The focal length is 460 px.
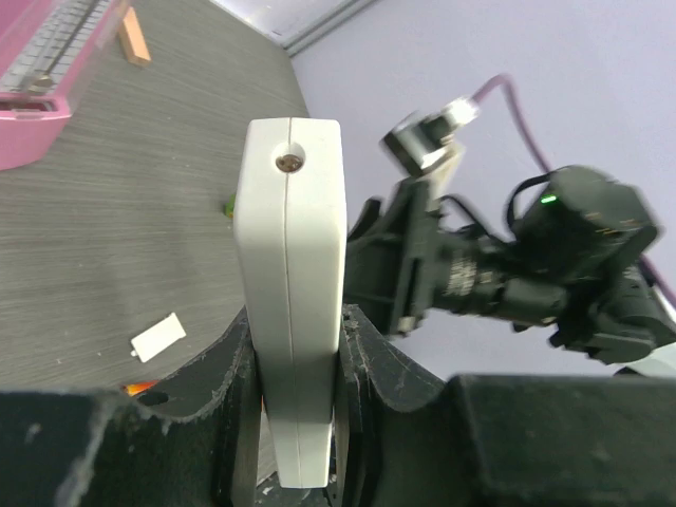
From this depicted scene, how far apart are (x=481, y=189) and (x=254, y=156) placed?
0.810 metres

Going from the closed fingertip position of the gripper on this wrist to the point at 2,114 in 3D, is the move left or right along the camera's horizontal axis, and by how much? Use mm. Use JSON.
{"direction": "left", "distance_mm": 219}

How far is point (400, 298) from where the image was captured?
27.9cm

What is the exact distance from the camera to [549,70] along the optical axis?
2.603 feet

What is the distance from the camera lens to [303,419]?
0.128 metres

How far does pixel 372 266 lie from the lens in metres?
0.284

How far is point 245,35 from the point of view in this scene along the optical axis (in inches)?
32.23

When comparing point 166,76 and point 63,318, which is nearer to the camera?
point 63,318

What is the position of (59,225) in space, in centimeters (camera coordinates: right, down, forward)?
(-23.9, -2.4, 37.6)

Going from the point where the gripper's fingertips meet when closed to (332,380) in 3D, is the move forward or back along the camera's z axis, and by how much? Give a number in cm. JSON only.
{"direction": "back", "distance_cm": 3.4}

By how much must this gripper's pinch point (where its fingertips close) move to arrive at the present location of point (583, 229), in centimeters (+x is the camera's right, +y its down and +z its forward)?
(15.3, -3.3, 12.1)

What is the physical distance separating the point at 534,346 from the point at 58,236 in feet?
2.457

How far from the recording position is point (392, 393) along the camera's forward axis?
0.241ft

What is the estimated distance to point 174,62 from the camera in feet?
1.977

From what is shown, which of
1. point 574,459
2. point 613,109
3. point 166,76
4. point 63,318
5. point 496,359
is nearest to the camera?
point 574,459

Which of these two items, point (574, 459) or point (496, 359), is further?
point (496, 359)

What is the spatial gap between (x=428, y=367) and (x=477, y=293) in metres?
0.619

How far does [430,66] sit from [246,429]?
2.962ft

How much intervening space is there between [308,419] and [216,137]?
562mm

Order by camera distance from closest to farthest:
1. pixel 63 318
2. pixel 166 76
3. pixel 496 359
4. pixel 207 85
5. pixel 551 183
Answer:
pixel 551 183 < pixel 63 318 < pixel 166 76 < pixel 207 85 < pixel 496 359

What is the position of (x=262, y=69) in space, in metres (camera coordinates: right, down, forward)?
(-0.140, -0.340, 0.832)

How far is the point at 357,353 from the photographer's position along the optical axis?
0.097 metres

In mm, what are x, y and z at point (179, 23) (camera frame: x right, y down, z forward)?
(-231, -334, 648)

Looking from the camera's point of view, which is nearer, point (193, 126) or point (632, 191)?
point (632, 191)

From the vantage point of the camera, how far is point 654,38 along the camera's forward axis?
0.731 metres

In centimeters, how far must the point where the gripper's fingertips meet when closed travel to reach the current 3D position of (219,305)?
38.8

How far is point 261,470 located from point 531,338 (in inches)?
21.40
